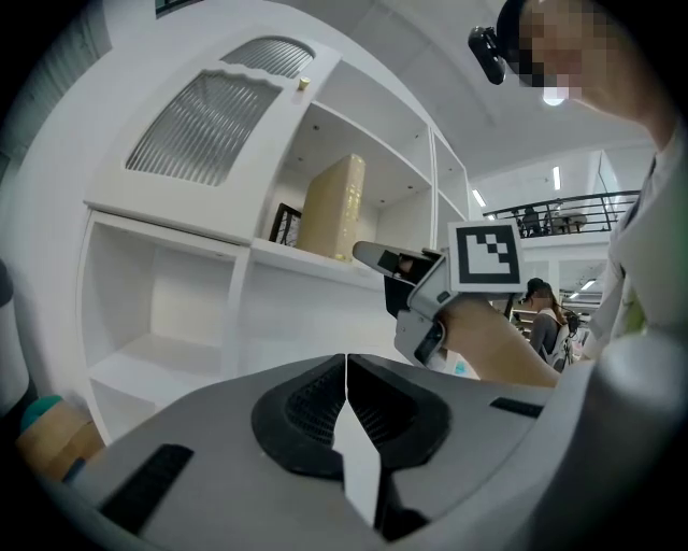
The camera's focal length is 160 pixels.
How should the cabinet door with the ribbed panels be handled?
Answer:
Move it gently by its small knob.
how far away is the point at (331, 208) from the point at (208, 371)
Tell me briefly.
Answer:
About 52.0 cm.
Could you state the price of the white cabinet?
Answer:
The price cannot be determined from the photo.
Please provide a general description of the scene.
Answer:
The view shows a white cabinet with open compartments and a door with ribbed glass panels, photographed through a wide-angle lens. A person on the right extends an arm fitted with a gripper-like device bearing a black-and-white square marker. Another person and a railed upper level are visible in the background.
